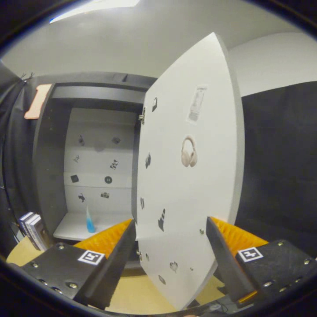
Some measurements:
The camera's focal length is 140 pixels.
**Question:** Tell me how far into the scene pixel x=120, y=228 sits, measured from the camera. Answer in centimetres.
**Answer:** 12.1 centimetres

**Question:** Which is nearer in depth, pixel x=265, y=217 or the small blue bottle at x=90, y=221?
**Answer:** the small blue bottle at x=90, y=221

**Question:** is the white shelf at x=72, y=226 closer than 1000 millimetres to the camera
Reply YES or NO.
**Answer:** YES

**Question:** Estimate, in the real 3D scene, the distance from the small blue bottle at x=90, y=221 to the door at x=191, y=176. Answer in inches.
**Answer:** 19.2 inches

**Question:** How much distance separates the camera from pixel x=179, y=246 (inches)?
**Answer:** 7.9 inches

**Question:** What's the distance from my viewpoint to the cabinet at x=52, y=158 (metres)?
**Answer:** 0.480 metres

